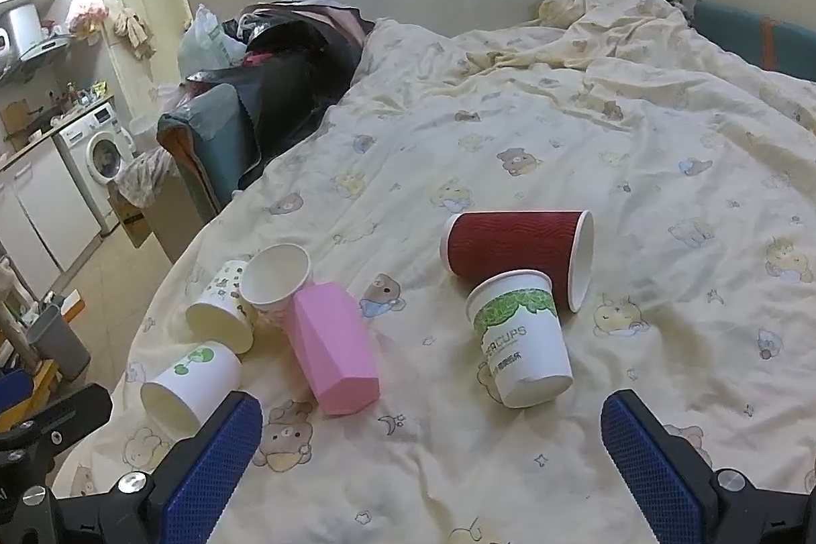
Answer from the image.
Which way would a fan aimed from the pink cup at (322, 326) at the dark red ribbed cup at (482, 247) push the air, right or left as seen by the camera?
right

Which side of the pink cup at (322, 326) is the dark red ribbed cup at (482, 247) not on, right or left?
left

